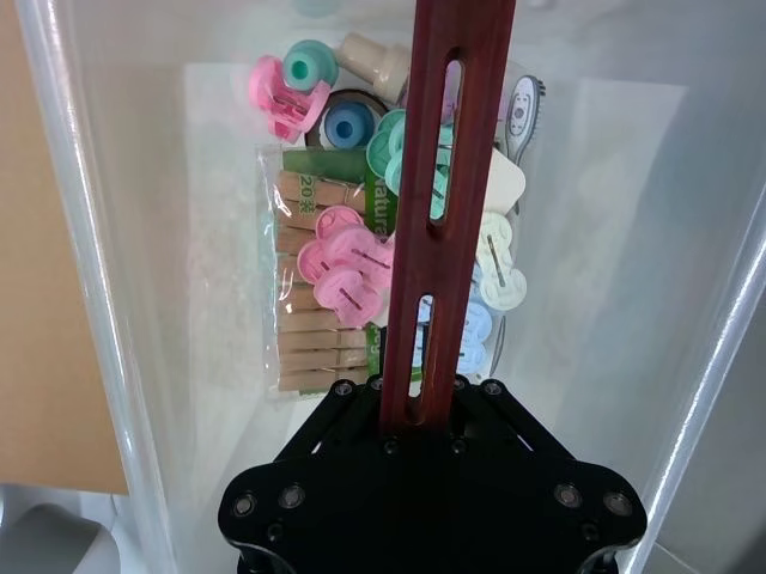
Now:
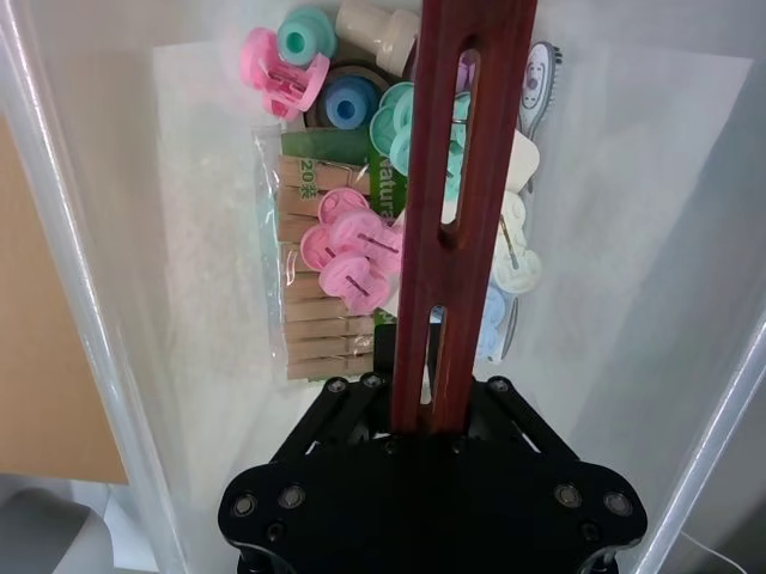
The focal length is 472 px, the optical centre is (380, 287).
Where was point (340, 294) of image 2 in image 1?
[333, 306]
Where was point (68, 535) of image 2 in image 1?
[80, 548]
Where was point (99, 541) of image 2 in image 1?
[108, 556]
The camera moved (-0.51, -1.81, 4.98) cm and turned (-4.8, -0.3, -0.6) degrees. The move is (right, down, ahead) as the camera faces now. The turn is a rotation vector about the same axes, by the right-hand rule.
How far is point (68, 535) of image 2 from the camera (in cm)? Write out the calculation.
Match in image 1: (80, 548)
Lens distortion: small
With the camera's turn undone = (80, 548) rotated by (4.8, 0.3, 0.6) degrees = (93, 495)
Parallax in y = 495 − 535 = -40 px
Pixels from centre = 495 − 287 = 208 px
Depth = (focal length × move down − pixels from centre × move ahead) ÷ parallax = (472 × (-1.81) − 208 × 4.98) ÷ (-40) = (-854.32 − 1035.84) ÷ (-40) = -1890.16 ÷ (-40) = 47.3 cm
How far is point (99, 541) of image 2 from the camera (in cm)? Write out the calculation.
Match in image 1: (108, 556)
Lens distortion: small
With the camera's turn undone = (108, 556) rotated by (4.8, 0.3, 0.6) degrees = (120, 503)
Parallax in y = 503 − 541 = -38 px
Pixels from centre = 503 − 287 = 216 px
Depth = (focal length × move down − pixels from centre × move ahead) ÷ parallax = (472 × (-1.81) − 216 × 4.98) ÷ (-38) = (-854.32 − 1075.68) ÷ (-38) = -1930 ÷ (-38) = 50.8 cm
